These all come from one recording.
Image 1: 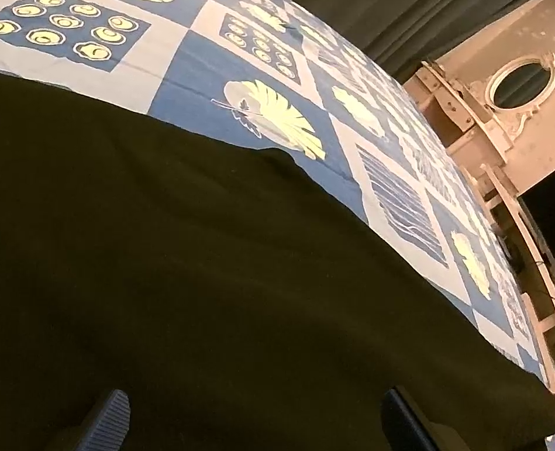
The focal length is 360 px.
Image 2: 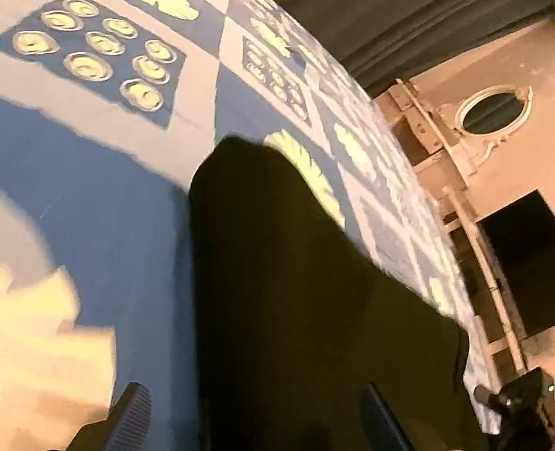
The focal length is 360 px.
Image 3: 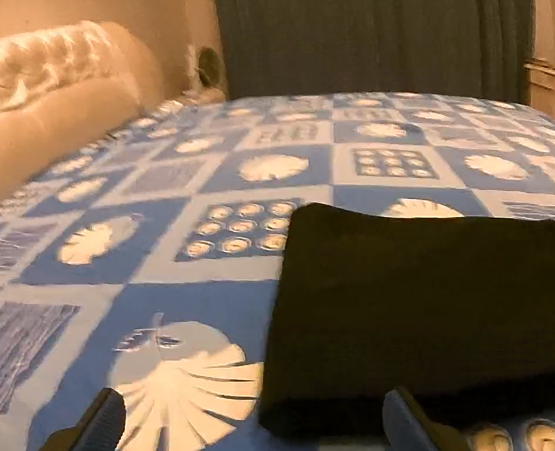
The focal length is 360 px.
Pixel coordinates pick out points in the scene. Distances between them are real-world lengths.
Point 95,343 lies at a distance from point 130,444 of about 0.129 m.
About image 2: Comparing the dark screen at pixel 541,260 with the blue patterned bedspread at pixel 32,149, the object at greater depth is the dark screen.
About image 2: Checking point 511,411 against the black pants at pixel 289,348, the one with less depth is the black pants at pixel 289,348.
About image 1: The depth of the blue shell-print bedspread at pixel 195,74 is 0.325 m.
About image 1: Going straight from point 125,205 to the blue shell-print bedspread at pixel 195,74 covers 0.221 m.
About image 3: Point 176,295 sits 0.351 m from the camera.
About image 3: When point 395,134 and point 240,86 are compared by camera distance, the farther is point 240,86.
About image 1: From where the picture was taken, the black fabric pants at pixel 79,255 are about 0.124 m away.
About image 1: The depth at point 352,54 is 1.221 m.
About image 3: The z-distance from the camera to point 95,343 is 0.294 m.
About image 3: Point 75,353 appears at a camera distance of 0.283 m.
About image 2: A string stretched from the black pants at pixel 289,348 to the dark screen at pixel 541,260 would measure 2.153 m.
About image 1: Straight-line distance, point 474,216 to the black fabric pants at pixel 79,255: 0.957 m.
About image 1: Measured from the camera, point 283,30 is 0.726 m away.
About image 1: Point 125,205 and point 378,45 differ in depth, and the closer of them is point 125,205.
